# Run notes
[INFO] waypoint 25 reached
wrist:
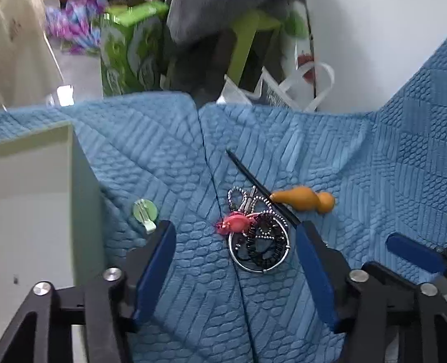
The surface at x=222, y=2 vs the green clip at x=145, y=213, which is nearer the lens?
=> The green clip at x=145, y=213
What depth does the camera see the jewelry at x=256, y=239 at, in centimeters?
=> 26.4 centimetres
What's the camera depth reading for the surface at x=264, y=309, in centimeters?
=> 23.0 centimetres
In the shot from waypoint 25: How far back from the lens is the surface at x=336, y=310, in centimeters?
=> 6.7 centimetres
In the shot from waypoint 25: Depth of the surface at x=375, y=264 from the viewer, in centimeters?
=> 14.2 centimetres
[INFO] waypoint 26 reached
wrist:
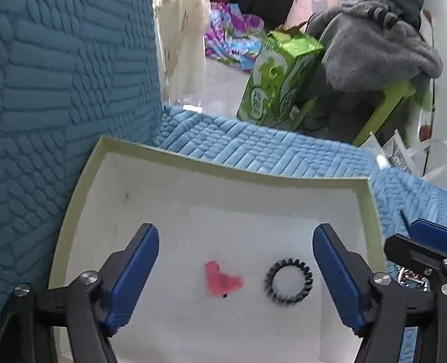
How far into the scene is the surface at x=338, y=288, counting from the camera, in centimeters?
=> 8.2 centimetres
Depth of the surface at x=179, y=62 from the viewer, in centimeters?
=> 62.4 centimetres
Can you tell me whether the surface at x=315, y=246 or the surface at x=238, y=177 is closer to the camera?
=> The surface at x=315, y=246
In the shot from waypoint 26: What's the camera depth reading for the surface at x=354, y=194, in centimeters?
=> 21.4 centimetres
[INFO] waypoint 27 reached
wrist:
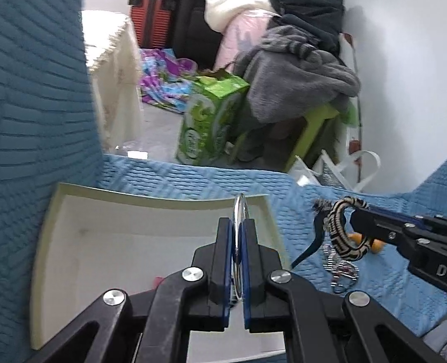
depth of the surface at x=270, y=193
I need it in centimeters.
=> 44.2 centimetres
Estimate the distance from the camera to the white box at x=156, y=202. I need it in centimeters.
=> 26.3 centimetres
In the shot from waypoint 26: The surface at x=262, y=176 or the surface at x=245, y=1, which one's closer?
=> The surface at x=262, y=176
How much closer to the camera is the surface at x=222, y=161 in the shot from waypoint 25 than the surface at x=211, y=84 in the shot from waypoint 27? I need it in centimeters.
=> 45.1 centimetres
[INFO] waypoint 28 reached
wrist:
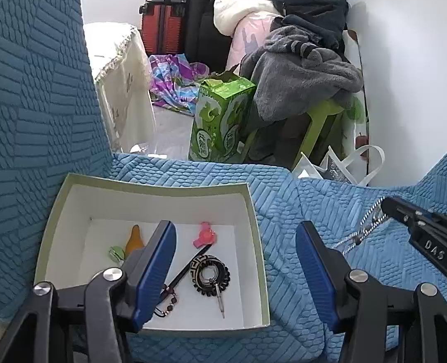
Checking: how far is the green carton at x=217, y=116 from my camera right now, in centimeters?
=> 81.1 centimetres
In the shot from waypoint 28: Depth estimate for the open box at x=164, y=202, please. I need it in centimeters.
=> 33.1 centimetres
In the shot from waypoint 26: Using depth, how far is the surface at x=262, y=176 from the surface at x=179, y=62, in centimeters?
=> 54.7 centimetres
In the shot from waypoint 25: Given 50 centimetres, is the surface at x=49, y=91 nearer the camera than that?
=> No
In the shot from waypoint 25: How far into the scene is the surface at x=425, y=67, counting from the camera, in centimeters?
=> 31.1 centimetres
